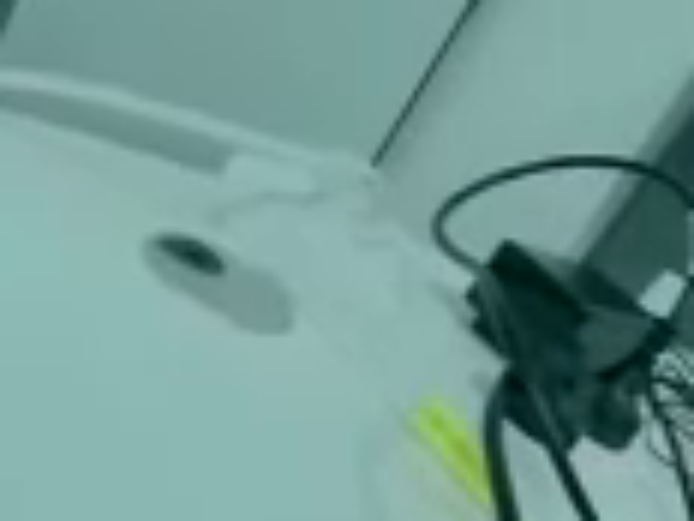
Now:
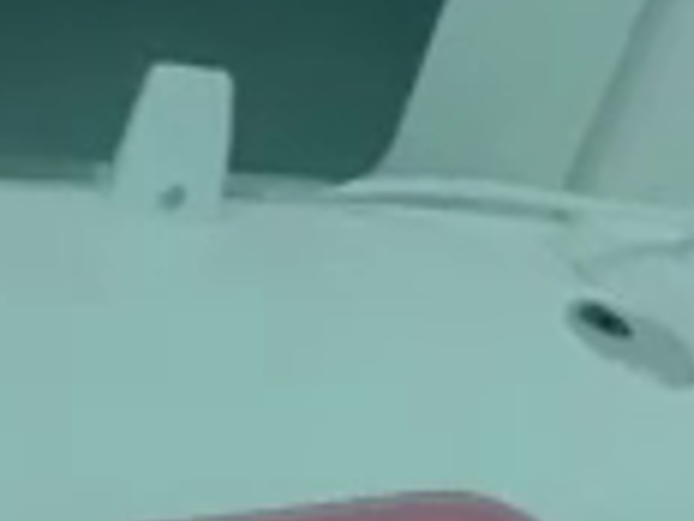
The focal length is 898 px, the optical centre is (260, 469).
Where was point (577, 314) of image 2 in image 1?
[160, 242]
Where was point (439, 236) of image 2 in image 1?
[21, 135]
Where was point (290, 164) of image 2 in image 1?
out of view
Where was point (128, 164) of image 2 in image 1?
out of view
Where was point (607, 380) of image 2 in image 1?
[155, 303]
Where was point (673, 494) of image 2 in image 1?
[118, 398]
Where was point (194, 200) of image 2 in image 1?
out of view
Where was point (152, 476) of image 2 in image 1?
out of view
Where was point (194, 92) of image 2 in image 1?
out of view
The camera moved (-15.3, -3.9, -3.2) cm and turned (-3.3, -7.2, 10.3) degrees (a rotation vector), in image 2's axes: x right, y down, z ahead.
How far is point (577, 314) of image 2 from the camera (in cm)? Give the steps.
Match in image 1: (160, 242)
Lens distortion: too large to triangulate
Depth ~ 38.5 cm
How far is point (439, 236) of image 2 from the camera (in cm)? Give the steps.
Match in image 1: (21, 135)
Lens distortion: too large to triangulate
Depth ~ 40.6 cm
